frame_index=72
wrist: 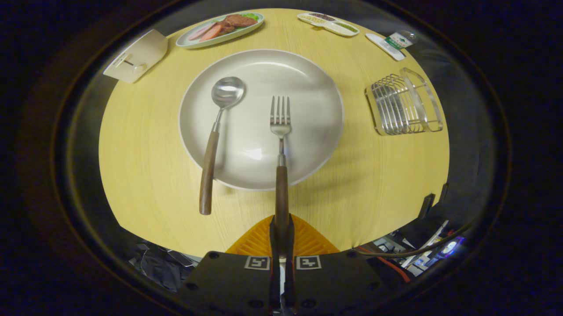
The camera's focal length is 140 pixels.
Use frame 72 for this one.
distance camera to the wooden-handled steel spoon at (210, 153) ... 14.4 cm.
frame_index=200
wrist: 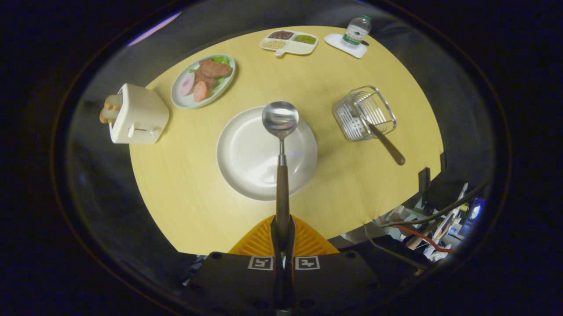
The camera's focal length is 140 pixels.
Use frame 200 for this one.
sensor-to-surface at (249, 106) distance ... 29.6 cm.
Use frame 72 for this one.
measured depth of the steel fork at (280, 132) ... 17.1 cm.
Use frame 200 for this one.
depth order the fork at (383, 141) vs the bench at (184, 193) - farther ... The bench.
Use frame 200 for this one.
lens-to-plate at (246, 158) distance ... 29.7 cm.
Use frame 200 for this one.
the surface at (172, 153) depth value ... 30.5 cm.
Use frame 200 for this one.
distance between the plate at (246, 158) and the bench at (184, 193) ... 21.3 cm.
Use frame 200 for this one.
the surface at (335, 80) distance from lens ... 29.1 cm.
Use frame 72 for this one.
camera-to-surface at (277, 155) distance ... 18.2 cm.
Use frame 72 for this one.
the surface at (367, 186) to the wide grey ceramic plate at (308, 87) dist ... 19.5 cm.
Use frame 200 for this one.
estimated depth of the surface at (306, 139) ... 28.5 cm.
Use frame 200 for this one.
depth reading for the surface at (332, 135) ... 29.7 cm.
